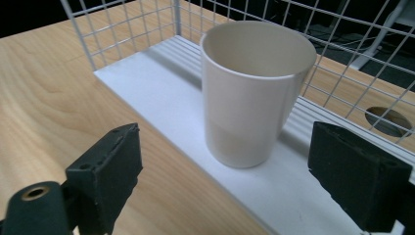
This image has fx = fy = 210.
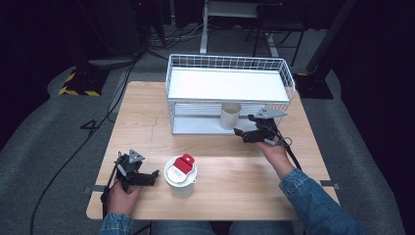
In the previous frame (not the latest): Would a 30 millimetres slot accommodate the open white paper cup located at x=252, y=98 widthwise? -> No.
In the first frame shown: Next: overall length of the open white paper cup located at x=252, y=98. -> ~115 millimetres.
